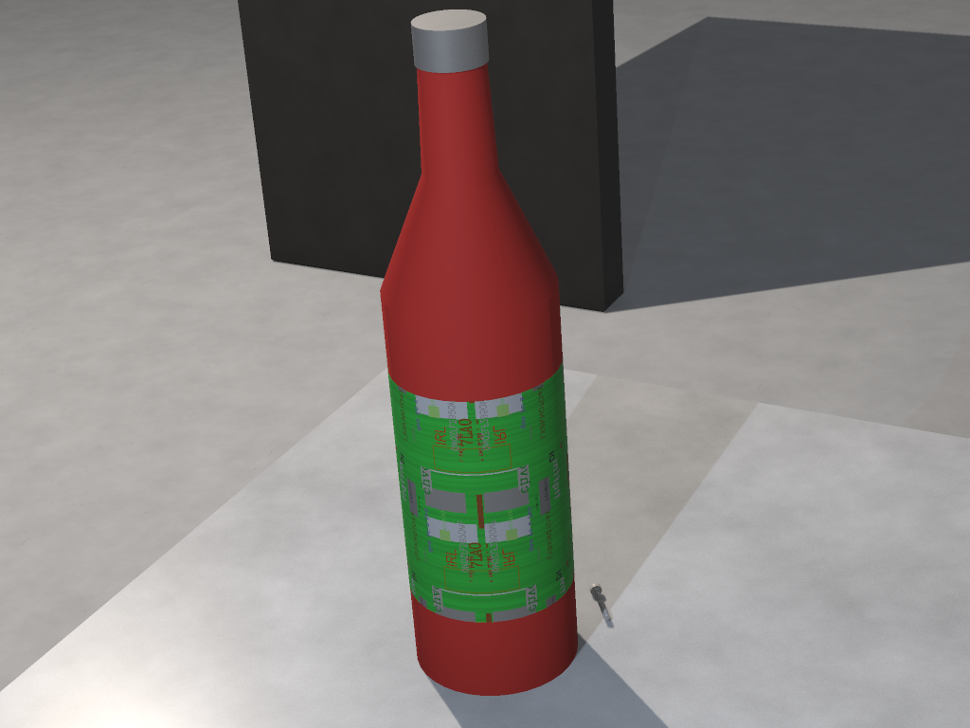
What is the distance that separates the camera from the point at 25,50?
4.031 meters

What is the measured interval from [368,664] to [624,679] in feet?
0.395

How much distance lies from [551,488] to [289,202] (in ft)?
6.705

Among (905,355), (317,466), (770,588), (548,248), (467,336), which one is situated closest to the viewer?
(467,336)

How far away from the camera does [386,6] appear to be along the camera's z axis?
2548 mm

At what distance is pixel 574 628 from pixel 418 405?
146mm

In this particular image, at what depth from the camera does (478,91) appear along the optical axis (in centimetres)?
72.1

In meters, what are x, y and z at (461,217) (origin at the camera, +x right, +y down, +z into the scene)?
(-0.009, -0.059, 0.734)

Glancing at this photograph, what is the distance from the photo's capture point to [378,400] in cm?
108.6

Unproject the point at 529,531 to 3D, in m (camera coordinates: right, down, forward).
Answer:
(0.019, 0.072, 0.786)

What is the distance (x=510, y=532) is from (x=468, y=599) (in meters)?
0.039

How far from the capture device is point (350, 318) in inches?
103.84

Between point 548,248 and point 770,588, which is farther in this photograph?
point 548,248

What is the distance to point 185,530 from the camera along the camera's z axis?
2.136 meters

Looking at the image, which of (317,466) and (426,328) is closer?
(426,328)

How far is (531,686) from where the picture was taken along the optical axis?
0.821m

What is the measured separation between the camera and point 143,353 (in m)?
2.581

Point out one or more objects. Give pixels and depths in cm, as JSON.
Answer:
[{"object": "bottle", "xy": [477, 394], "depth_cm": 75.1}]
